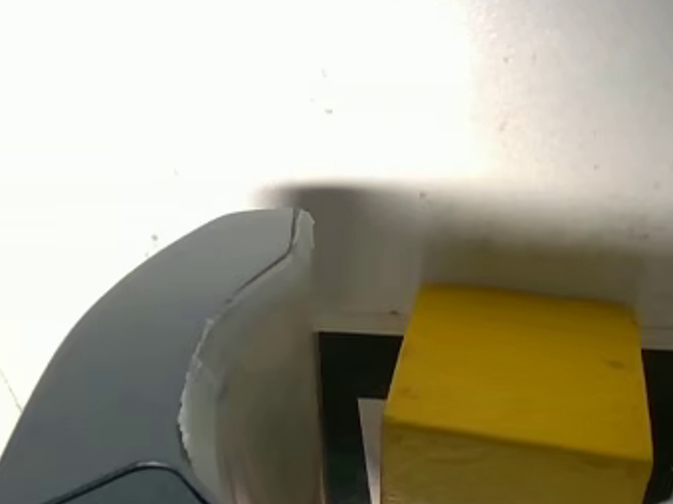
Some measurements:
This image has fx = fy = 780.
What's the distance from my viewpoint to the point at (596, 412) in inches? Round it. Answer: 5 inches
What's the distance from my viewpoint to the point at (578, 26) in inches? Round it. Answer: 5 inches
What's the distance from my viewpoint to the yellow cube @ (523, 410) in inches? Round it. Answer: 5 inches
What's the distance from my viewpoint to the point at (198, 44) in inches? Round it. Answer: 5 inches
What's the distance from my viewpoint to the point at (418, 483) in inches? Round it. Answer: 5 inches
